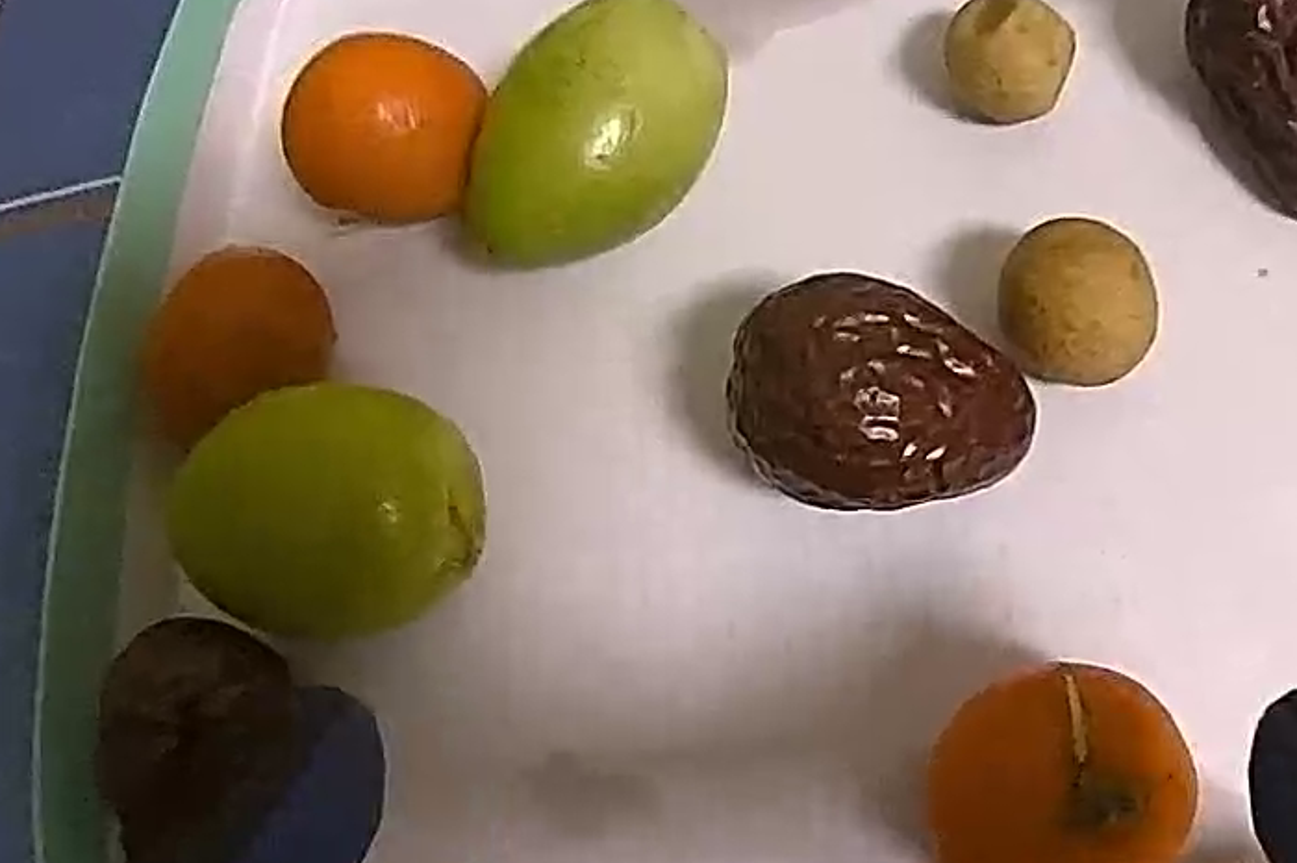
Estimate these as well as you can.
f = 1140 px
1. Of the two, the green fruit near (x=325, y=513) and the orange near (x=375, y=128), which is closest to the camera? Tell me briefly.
The green fruit is the nearer one.
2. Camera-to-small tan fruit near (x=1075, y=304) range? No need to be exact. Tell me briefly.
Approximately 17 centimeters.
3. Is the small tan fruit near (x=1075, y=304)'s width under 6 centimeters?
yes
